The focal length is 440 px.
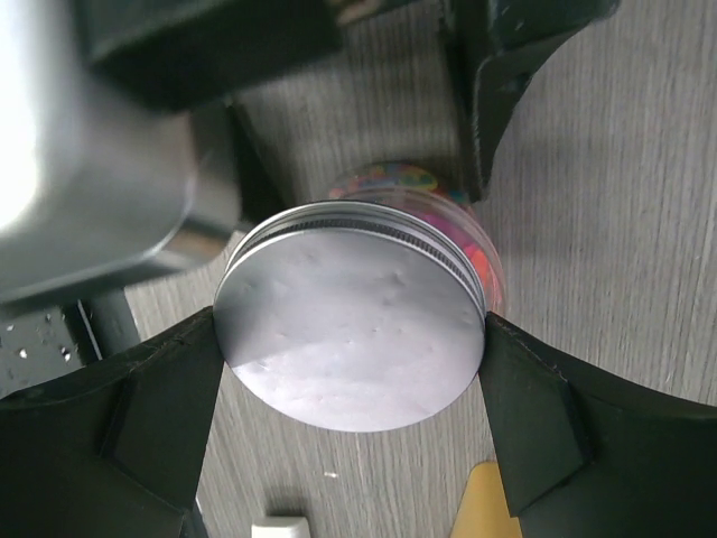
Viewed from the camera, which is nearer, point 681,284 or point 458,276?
point 458,276

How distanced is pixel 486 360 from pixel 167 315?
0.582 ft

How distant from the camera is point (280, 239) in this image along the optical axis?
4.55 inches

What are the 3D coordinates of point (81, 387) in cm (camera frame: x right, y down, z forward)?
(-5.0, 2.1, 7.8)

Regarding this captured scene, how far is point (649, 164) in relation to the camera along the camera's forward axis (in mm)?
179

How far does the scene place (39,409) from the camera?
2.54 inches

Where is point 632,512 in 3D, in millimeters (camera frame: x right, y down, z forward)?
(42, 37, 67)

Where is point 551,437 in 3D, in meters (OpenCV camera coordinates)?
(0.040, 0.035, 0.090)

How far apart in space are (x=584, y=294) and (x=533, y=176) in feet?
0.204

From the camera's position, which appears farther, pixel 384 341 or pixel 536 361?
pixel 384 341

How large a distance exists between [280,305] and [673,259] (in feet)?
0.576

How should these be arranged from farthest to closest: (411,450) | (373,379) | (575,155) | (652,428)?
(411,450)
(575,155)
(373,379)
(652,428)

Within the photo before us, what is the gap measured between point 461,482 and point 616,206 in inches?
6.89

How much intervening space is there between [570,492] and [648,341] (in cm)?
15.8

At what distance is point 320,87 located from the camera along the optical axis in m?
0.184

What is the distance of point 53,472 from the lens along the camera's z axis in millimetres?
67

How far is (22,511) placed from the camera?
62 millimetres

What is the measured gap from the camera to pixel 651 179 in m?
0.182

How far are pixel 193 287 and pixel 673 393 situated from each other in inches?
9.85

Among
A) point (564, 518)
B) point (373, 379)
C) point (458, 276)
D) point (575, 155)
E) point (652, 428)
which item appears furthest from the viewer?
point (575, 155)

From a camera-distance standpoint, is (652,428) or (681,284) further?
(681,284)

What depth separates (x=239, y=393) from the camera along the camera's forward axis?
25.1 cm

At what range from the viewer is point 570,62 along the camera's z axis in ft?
0.555
